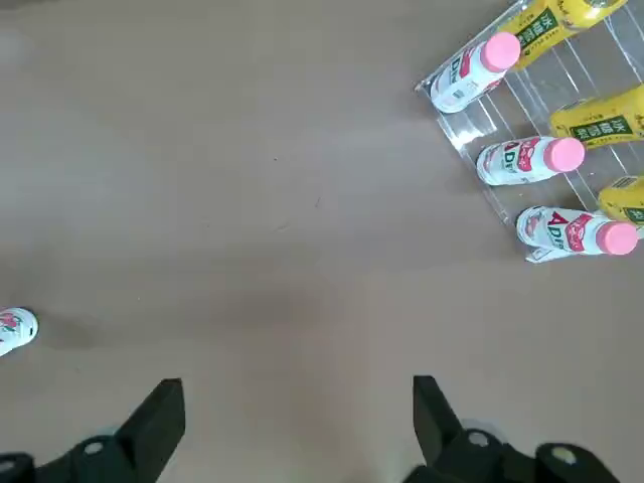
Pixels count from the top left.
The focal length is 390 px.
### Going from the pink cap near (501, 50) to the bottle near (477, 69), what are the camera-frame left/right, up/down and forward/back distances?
0.6 in to the left / 0.4 in down / 1.1 in forward

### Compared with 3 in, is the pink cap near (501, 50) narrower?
Yes

